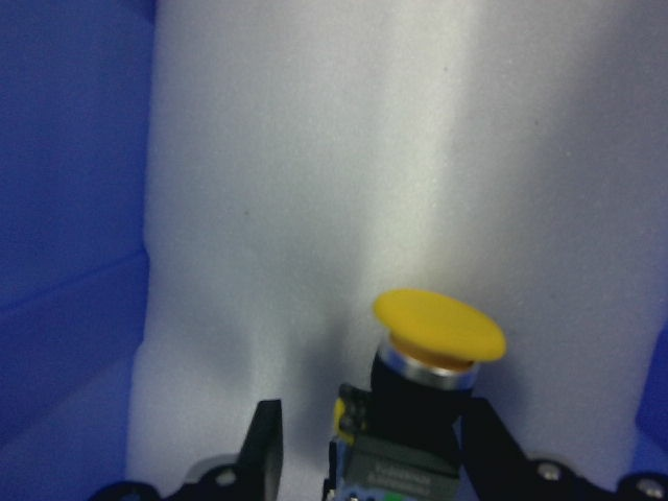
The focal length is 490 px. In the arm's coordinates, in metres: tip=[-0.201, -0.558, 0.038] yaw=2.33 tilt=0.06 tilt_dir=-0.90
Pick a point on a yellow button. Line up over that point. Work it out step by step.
Yellow button: at (436, 329)
Going straight down, the gripper lands at: (371, 425)
Error right in the picture ≈ 0.020 m
Error up in the picture ≈ 0.035 m
Picture right, in the arm's axes = (cos(yaw), sin(yaw)) = (cos(2.33), sin(2.33)) = (-0.688, 0.725)
Picture up, in the arm's axes = (-sin(yaw), cos(yaw)) = (-0.725, -0.688)
Move = error right × picture right + error up × picture up = 0.020 × (-0.688, 0.725) + 0.035 × (-0.725, -0.688) = (-0.039, -0.010) m
Goal = tip + move = (-0.201, -0.558) + (-0.039, -0.010) = (-0.240, -0.568) m
Distance to move = √((-0.039)² + (-0.010)²) = 0.040 m
Lined up already (within 0.02 m)? 0.040 ≥ 0.02, so no
